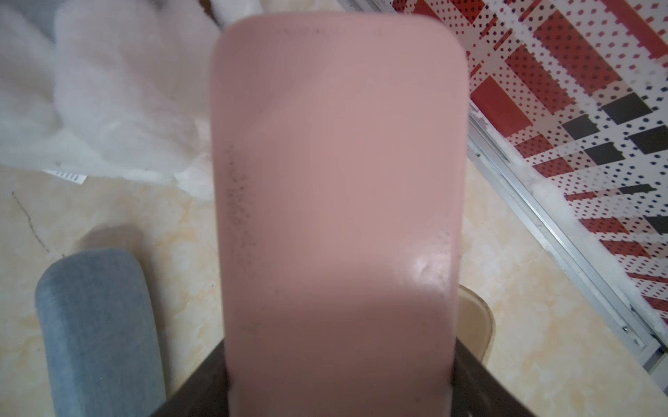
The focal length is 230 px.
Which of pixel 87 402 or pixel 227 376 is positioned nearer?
pixel 227 376

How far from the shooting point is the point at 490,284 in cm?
23.0

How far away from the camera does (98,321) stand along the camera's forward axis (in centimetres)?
15.6

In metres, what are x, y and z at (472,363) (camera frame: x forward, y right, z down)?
(0.070, 0.041, 0.044)

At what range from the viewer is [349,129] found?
0.062m

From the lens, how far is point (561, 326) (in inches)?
8.91

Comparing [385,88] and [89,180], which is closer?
[385,88]

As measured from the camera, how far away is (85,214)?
0.751 feet

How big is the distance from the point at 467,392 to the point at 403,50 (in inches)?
3.54

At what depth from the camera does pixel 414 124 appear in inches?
2.47

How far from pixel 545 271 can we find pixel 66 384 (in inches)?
15.06

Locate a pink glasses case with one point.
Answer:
(336, 180)

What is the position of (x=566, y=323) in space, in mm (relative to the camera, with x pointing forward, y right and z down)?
(227, 224, 107)

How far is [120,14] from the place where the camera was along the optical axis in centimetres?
12.4

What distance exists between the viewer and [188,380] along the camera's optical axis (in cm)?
6.7

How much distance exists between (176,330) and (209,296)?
0.132 feet

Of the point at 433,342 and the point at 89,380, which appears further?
the point at 89,380

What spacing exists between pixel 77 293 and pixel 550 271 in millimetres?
391
